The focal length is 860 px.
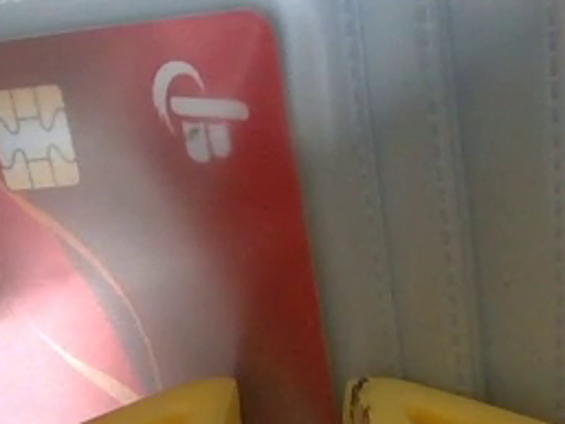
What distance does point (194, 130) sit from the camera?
0.084 metres

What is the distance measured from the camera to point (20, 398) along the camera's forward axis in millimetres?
101

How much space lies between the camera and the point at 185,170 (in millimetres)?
86

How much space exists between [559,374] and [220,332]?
3.4 cm

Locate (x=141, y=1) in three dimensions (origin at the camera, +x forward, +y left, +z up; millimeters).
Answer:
(81, 14, 20)

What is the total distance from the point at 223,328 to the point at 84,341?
0.016 meters

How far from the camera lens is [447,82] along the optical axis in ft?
0.254

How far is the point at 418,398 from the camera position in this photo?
8.6 centimetres

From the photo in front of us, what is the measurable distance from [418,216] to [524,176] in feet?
0.035

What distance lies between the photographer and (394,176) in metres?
0.082

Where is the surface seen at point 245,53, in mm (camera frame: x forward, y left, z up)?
(80, 4, 15)

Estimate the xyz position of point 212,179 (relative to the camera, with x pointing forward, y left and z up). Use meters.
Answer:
(0.086, 0.007, 0.003)

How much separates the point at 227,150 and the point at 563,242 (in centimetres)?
3.3

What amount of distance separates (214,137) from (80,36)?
16 mm

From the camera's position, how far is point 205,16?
8.0cm

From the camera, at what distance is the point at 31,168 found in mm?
89

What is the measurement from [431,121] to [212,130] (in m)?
0.021

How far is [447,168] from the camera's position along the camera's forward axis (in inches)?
3.17

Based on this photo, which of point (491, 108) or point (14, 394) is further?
point (14, 394)
